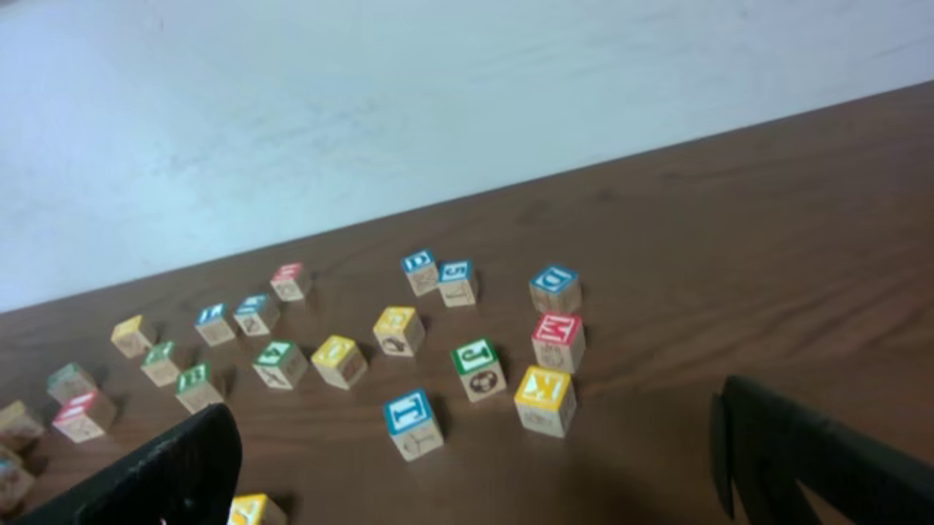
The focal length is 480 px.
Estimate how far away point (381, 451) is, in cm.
34.0
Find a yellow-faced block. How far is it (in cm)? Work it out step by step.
Position in the image: (546, 401)
Edge pixels: (538, 430), (554, 371)
Span in the image = sqrt((554 - 538)^2 + (430 - 371)^2) = 61 px
Physical span ≈ 4.1 cm
Distance = focal length * physical span / span in the image = 480 * 4.1 / 61 = 32.3 cm
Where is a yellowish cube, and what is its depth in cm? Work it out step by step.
Position in the image: (400, 328)
Edge pixels: (374, 331), (423, 331)
Span in the image = 423 - 374 = 49 px
Physical span ≈ 4.3 cm
Distance = focal length * physical span / span in the image = 480 * 4.3 / 49 = 42.1 cm
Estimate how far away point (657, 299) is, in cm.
38.6
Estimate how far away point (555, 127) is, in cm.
58.0
